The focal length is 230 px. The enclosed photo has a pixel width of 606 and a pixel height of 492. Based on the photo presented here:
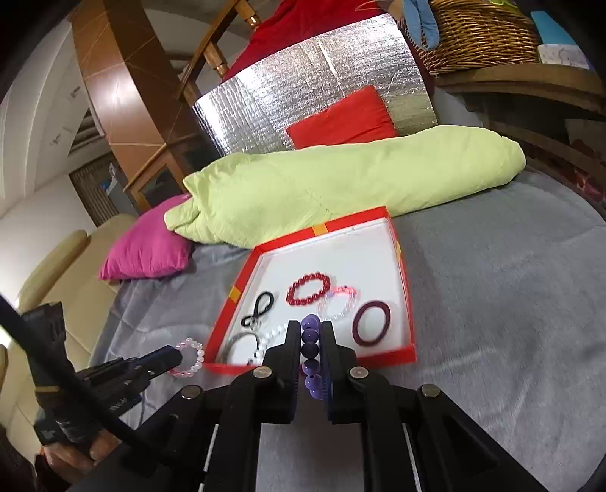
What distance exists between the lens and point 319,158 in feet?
1.431

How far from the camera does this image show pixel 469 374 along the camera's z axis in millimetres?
149

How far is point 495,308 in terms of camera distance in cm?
17.9

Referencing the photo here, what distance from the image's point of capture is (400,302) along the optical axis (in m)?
0.243

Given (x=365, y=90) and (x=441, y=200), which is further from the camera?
(x=365, y=90)

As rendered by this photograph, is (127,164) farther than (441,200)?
Yes

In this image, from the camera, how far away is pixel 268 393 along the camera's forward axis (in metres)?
0.073

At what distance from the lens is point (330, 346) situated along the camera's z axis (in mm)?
99

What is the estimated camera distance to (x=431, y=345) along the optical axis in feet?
0.628

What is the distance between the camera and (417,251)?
0.298 meters

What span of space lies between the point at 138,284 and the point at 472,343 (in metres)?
0.862

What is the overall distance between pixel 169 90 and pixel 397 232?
130.6 centimetres

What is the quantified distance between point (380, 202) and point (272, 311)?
0.259 metres

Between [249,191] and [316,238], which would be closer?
[316,238]

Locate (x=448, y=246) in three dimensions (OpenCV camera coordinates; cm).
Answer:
(19.5, -2.8, 27.8)

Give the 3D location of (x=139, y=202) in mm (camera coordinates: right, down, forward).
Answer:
(-922, -356, 1005)

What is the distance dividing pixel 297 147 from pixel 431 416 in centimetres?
101.6
